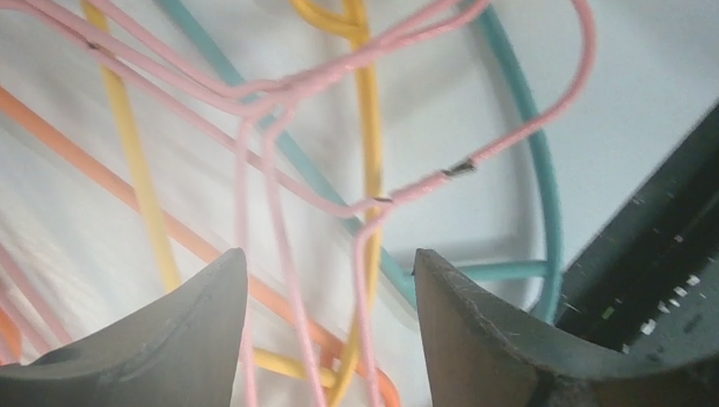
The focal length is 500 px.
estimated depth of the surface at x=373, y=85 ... 19.3 cm
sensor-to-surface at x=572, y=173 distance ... 20.8 cm
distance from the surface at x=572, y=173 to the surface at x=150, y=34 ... 17.9 cm
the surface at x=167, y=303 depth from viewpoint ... 9.9 cm
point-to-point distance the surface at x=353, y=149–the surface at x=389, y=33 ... 4.7 cm
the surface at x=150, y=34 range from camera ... 19.2 cm
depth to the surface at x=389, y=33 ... 18.5 cm
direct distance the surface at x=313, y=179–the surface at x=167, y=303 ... 10.9 cm
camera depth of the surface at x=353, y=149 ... 20.2 cm
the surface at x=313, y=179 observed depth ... 20.2 cm
